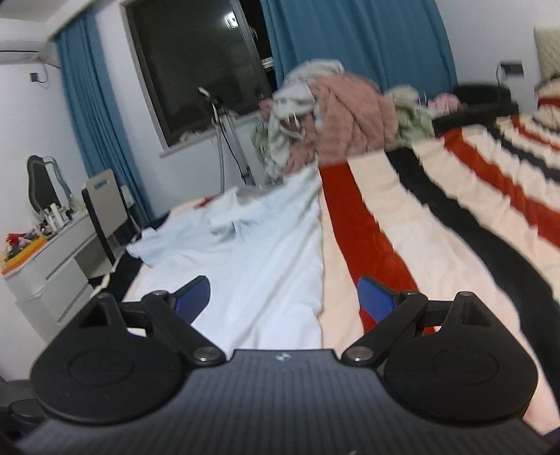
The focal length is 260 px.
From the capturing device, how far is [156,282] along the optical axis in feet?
1.545

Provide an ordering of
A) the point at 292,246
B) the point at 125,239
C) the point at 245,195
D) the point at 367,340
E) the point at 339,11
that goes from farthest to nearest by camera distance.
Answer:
the point at 125,239
the point at 339,11
the point at 245,195
the point at 292,246
the point at 367,340

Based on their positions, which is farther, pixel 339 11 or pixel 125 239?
pixel 125 239

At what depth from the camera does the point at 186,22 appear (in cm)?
147.8

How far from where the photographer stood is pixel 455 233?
0.371 metres

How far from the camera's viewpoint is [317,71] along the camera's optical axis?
4.192 feet

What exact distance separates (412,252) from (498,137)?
603 millimetres

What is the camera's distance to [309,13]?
1361 mm

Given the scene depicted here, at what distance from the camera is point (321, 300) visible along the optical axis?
34.2 centimetres

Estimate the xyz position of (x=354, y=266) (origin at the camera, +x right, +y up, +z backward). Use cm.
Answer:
(10.7, -7.7, -38.6)

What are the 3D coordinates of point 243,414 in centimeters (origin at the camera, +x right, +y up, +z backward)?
(-0.8, -3.8, -3.9)

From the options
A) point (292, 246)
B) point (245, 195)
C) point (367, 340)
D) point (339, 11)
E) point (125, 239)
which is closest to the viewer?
point (367, 340)

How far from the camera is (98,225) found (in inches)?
45.33

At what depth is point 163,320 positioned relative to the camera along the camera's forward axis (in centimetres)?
6.9

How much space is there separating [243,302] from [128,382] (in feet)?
1.127

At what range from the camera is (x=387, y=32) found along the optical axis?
1.403m

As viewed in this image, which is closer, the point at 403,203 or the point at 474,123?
the point at 403,203

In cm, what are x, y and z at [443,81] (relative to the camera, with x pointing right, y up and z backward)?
(123.4, 104.9, -153.6)

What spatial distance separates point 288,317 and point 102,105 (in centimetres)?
214.0

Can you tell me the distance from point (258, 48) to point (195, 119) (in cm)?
71.9

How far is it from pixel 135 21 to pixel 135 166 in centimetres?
126.0

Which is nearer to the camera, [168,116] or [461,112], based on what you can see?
[461,112]

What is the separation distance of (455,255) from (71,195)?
2180 millimetres
